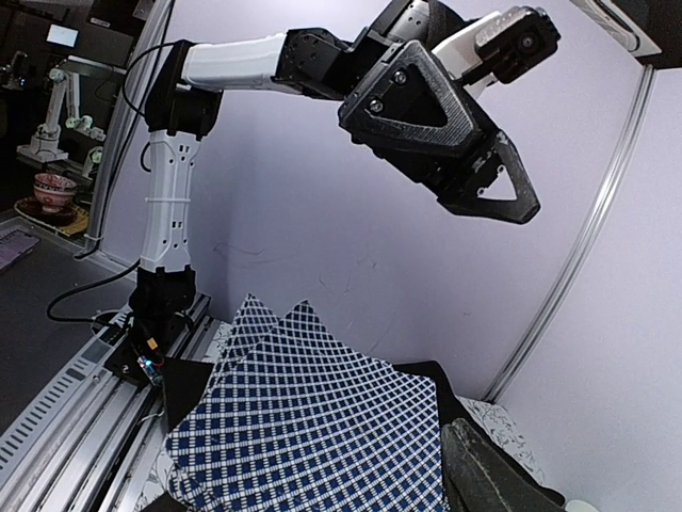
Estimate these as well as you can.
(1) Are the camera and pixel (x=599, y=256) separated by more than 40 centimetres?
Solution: Yep.
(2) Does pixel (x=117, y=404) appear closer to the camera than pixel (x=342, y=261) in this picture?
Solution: Yep.
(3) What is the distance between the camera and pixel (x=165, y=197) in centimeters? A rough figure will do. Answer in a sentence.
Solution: Pixel (x=165, y=197) is at a depth of 44 centimetres.
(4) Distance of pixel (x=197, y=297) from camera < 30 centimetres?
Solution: Nope.
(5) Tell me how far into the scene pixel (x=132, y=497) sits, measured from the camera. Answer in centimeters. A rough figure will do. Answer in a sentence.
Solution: The z-distance from the camera to pixel (x=132, y=497) is 28 centimetres.
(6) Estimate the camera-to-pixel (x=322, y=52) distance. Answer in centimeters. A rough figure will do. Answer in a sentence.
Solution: Pixel (x=322, y=52) sits 28 centimetres from the camera.
